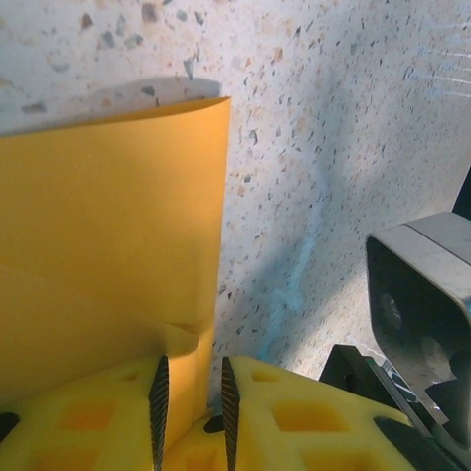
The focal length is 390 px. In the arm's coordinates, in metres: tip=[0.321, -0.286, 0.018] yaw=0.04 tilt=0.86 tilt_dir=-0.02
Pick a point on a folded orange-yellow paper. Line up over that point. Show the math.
Folded orange-yellow paper: at (51, 243)
Going straight down, the gripper lands at: (175, 361)
Error right in the picture ≈ -0.024 m
Error up in the picture ≈ 0.045 m
Picture right, in the arm's axes = (cos(yaw), sin(yaw)) = (cos(0.04), sin(0.04)) = (0.999, 0.040)
Picture up, in the arm's axes = (-sin(yaw), cos(yaw)) = (-0.040, 0.999)
Move = error right × picture right + error up × picture up = -0.024 × (0.999, 0.040) + 0.045 × (-0.040, 0.999) = (-0.026, 0.044) m
Target = tip + move = (0.321, -0.286) + (-0.026, 0.044) = (0.295, -0.242) m
Distance to move = √((-0.026)² + 0.044²) = 0.051 m
Lined up before moving (within 0.02 m)? 0.051 ≥ 0.02, so no
